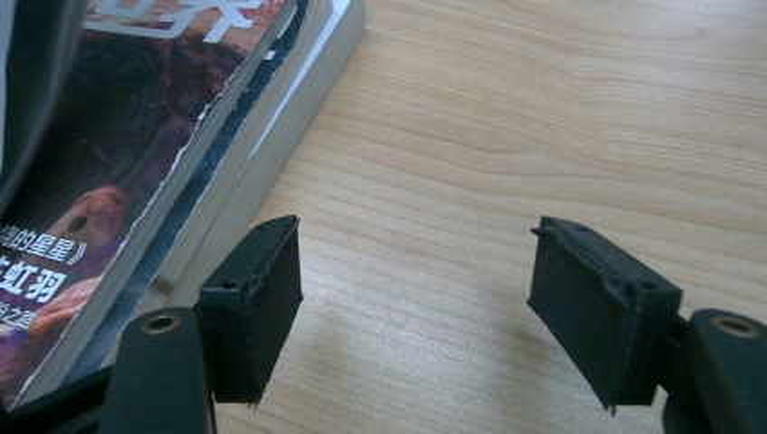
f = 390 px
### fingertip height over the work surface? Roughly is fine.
The tips are 2 cm up.

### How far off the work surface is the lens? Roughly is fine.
The camera is at 12 cm.

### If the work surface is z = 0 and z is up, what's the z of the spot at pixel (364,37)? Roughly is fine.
Its height is 0 cm.

